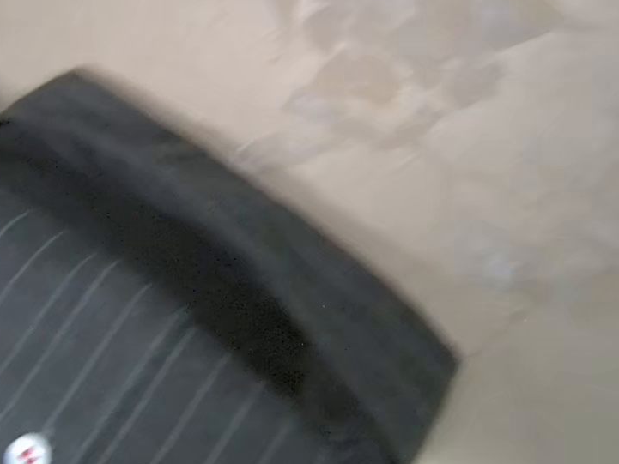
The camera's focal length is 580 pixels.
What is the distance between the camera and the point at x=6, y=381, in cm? approximately 14.4 centimetres
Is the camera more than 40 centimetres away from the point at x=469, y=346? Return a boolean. false
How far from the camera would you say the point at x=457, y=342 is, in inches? approximately 8.0 inches
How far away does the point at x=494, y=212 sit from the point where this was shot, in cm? approximately 21.4 centimetres
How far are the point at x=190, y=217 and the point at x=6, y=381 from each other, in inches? approximately 2.9 inches
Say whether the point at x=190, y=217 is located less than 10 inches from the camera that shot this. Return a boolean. true
